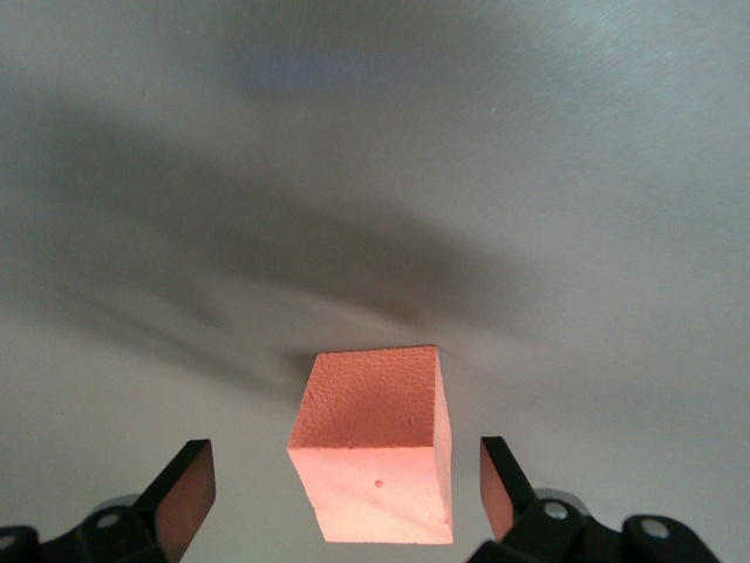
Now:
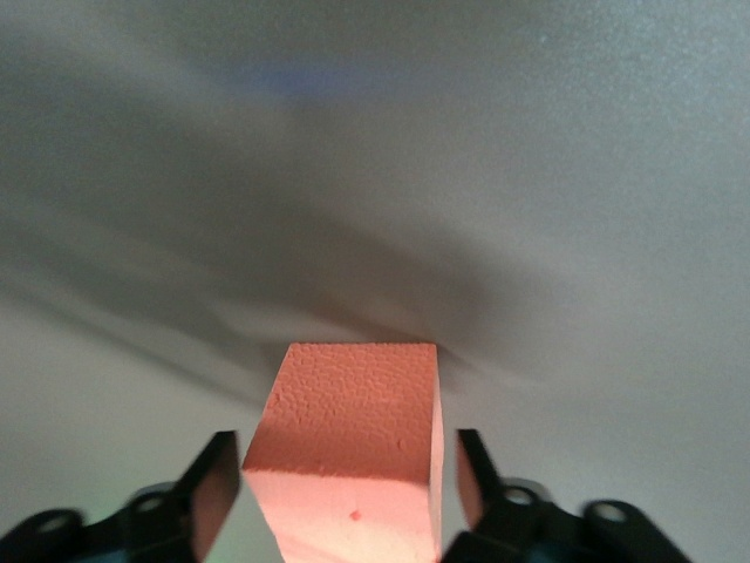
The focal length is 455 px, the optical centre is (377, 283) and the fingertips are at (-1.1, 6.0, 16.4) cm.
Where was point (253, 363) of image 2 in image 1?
[288, 371]
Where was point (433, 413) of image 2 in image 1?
[436, 398]
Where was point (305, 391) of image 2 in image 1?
[332, 388]
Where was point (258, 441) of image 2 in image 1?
[297, 427]
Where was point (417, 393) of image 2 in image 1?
[423, 384]
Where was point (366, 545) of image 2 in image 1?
[389, 511]
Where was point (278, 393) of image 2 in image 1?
[311, 392]
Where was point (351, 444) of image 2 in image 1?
[372, 424]
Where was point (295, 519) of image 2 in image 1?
[330, 489]
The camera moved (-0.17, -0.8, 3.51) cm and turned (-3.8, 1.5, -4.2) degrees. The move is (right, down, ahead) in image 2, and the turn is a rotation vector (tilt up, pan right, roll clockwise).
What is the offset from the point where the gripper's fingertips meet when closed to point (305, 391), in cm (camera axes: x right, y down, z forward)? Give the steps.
Match in image 1: (332, 388)
Lens distortion: small
With the camera's turn undone = (332, 388) rotated by (3.8, -1.5, 4.2) degrees = (314, 353)
Shift in y = 353 - 391 = -38 px
Pixels from centre = 353 - 283 = 70 px
Depth = (focal length × move down - pixels from centre × move ahead) / shift = (455 × (-0.8) - 70 × 3.51) / (-38) = (-364 - 245.7) / (-38) = -609.7 / (-38) = 16.0 cm
Right of the camera = (x - centre x) × depth / focal length = (305 - 377) × 16.0 / 455 = -2.5 cm
Down from the camera = (y - centre y) × depth / focal length = (391 - 283) × 16.0 / 455 = 3.8 cm
From the fingertips = (right, down, depth) - fingertips = (-2.5, 3.8, 16.0) - (-1.1, 6.0, 16.4) = (-1.4, -2.2, -0.4) cm
Between the fingers? no
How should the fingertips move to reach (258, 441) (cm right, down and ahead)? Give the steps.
Match in image 1: (297, 427)
Lens distortion: small
With the camera's turn undone = (297, 427) rotated by (3.8, -1.5, 4.2) degrees = (277, 389)
Shift in y = 389 - 441 = -52 px
Pixels from centre = 389 - 283 = 106 px
Depth = (focal length × move down - pixels from centre × move ahead) / shift = (455 × (-0.8) - 106 × 3.51) / (-52) = (-364 - 372.06) / (-52) = -736.06 / (-52) = 14.2 cm
Right of the camera = (x - centre x) × depth / focal length = (258 - 377) × 14.2 / 455 = -3.7 cm
Down from the camera = (y - centre y) × depth / focal length = (441 - 283) × 14.2 / 455 = 4.9 cm
From the fingertips = (right, down, depth) - fingertips = (-3.7, 4.9, 14.2) - (-1.1, 6.0, 16.4) = (-2.6, -1.1, -2.2) cm
Between the fingers? maybe
